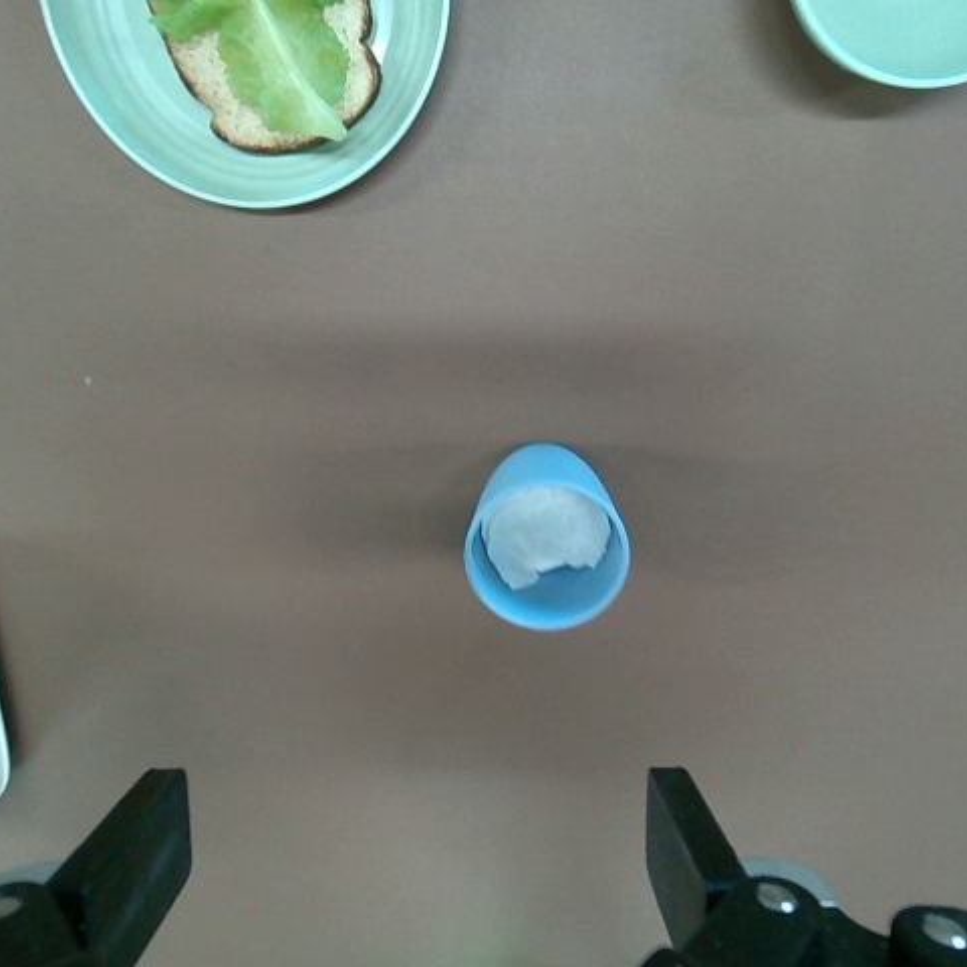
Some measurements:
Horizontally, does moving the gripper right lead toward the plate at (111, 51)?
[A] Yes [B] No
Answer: B
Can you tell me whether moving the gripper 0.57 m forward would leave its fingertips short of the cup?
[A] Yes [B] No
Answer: B
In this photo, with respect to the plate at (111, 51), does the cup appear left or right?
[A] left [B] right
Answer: B
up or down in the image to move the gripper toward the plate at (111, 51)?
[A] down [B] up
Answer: B
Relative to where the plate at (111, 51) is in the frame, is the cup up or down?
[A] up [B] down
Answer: B
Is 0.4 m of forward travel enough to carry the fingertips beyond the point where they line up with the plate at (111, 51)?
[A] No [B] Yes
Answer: B
